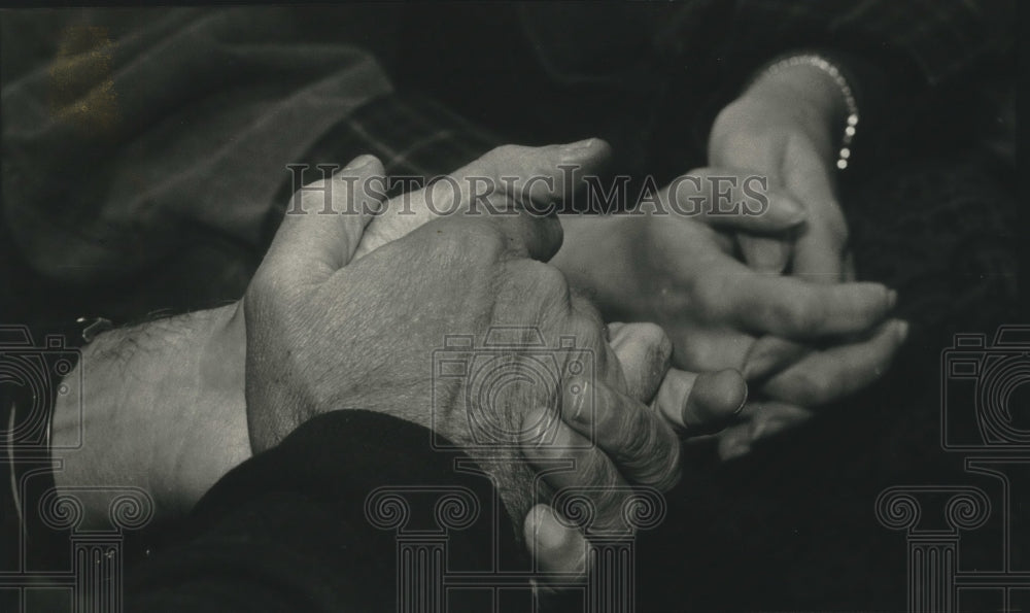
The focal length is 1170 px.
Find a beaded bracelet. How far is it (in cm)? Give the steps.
Location: (842, 87)
Opposite edges: (800, 55), (854, 137)
Span in pixels = √((854 - 800)² + (137 - 55)²) = 98 px
True span ≈ 3.8 cm
Depth = focal length × true span / span in pixels = 1170 × 3.8 / 98 = 45.4 cm
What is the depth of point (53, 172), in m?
0.454
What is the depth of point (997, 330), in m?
0.437
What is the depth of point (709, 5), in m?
0.446
